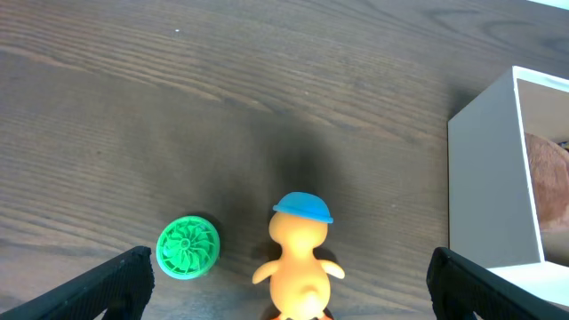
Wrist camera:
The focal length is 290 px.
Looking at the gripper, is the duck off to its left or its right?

Right, I think.

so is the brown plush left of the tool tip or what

no

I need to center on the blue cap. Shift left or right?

I'm going with right.

